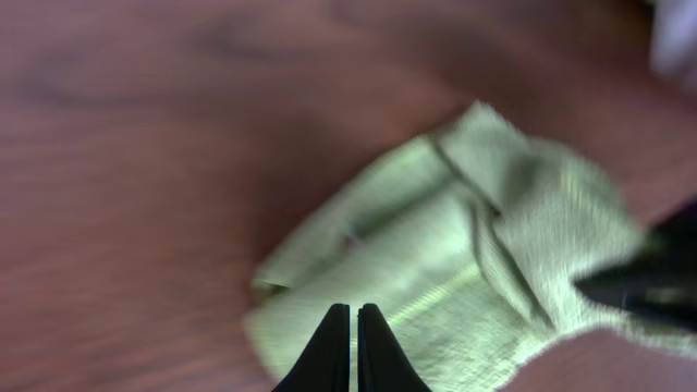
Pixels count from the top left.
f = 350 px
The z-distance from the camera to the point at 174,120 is 221 millimeters.
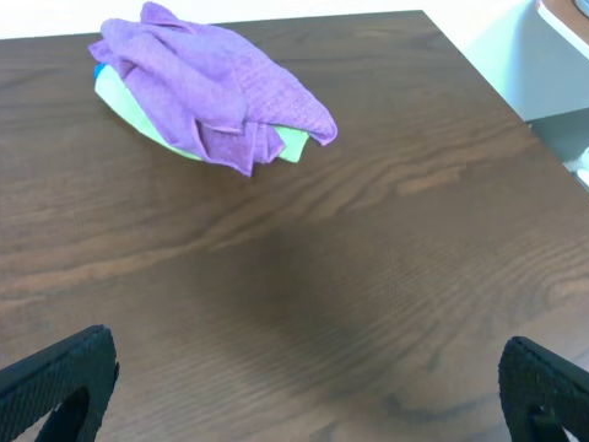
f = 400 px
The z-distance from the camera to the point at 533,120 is 1378 millimeters.
